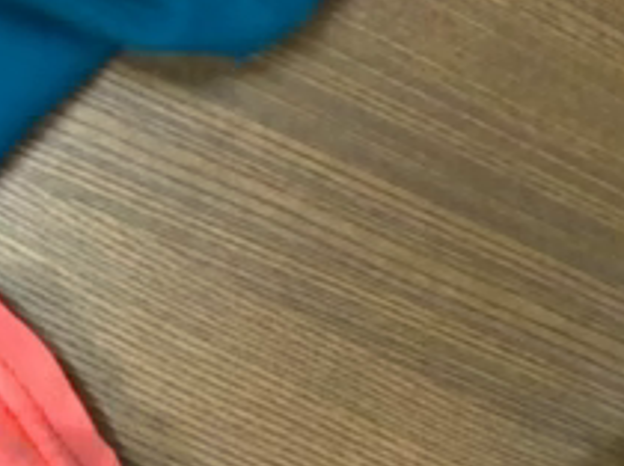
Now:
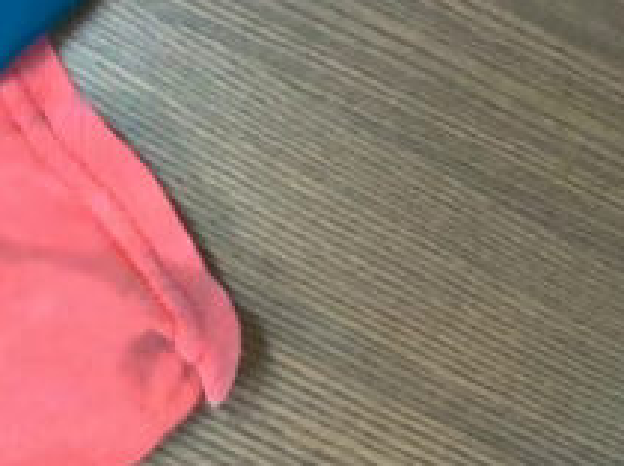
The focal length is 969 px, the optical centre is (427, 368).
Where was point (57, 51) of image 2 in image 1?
out of view
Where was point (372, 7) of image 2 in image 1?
[255, 179]
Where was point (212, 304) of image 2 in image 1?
[100, 465]
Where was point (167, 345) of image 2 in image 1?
out of view
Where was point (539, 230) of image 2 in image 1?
[416, 378]
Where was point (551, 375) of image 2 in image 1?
out of view
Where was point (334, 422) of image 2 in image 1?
out of view
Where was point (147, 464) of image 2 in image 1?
out of view
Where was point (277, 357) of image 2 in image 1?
out of view
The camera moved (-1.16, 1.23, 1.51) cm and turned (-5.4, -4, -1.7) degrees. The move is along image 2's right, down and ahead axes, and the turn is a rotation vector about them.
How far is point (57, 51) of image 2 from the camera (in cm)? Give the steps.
Match in image 1: out of view, so can't triangulate
Depth ≈ 20.2 cm
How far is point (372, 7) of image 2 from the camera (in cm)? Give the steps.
Match in image 1: (255, 179)
Lens distortion: small
Without the rotation = (255, 179) rotated by (5.4, 4, 1.7) degrees = (328, 80)
Disparity in y = 80 - 7 = 73 px
Pixels from centre = 80 - 368 = -288 px
Depth = (focal length × move down - pixels from centre × move ahead) / disparity = (969 × 1.23 - (-288) × 1.51) / 73 = (1191.87 - (-434.88)) / 73 = 1626.75 / 73 = 22.3 cm
